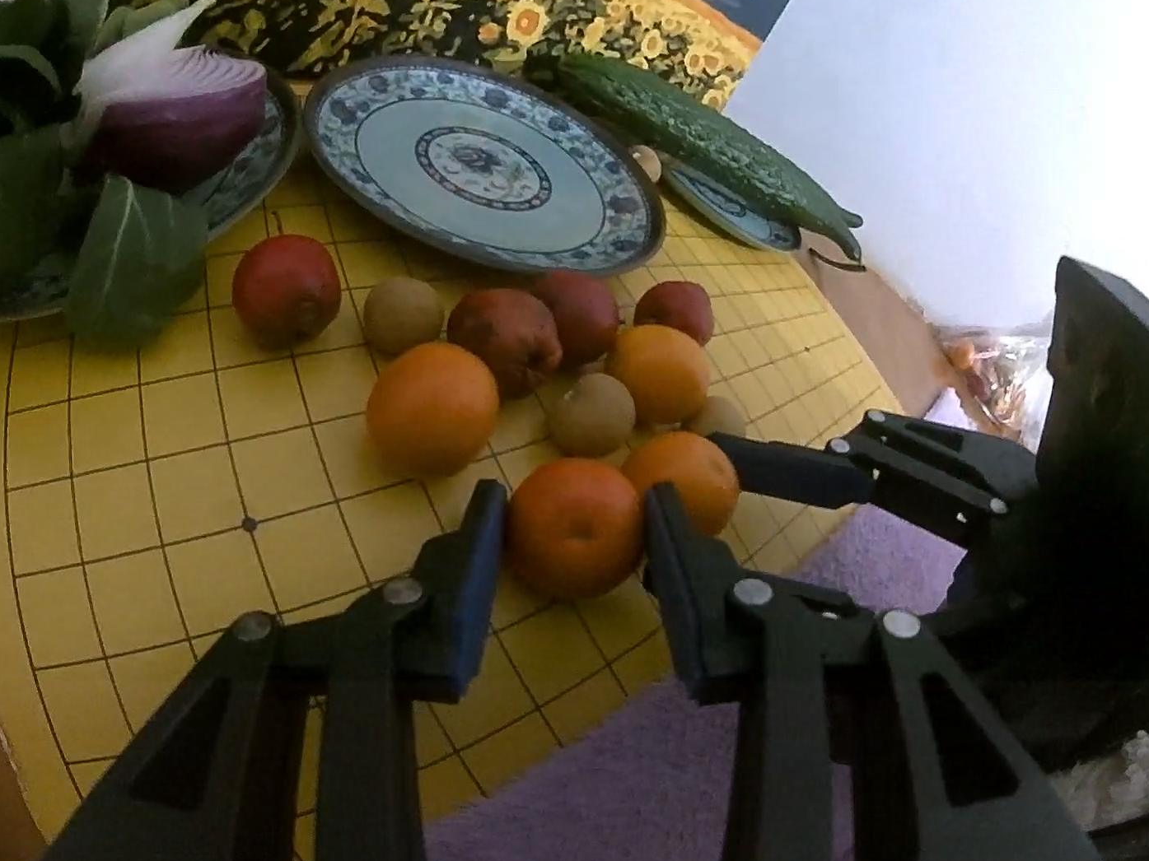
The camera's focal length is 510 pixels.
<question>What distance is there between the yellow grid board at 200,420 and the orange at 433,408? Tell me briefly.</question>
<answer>roughly 6.4 centimetres</answer>
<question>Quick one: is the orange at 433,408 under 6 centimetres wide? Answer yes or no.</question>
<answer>yes</answer>
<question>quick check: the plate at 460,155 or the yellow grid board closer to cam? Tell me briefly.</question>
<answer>That's the yellow grid board.</answer>
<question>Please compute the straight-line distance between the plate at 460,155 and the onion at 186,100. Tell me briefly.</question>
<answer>The distance is about 13.8 centimetres.</answer>
